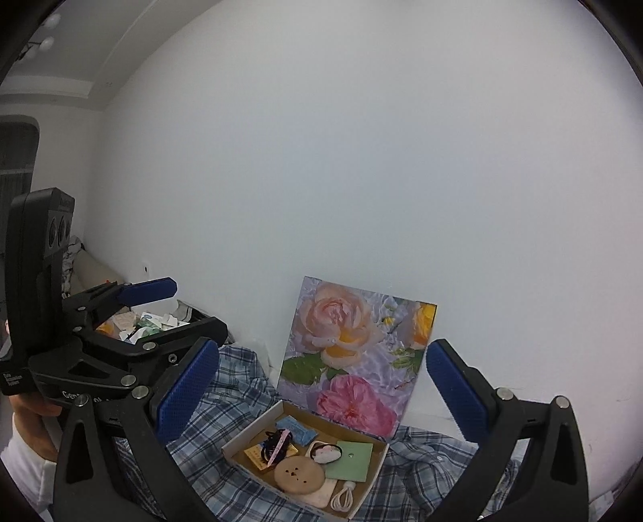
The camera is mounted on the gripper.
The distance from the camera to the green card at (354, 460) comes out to 33.3 cm.
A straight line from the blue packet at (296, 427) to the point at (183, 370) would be 41.6 cm long.
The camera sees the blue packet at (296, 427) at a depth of 39.8 cm.
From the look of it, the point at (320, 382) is 50.3 cm from the camera.
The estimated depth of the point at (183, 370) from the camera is 7.7 cm.
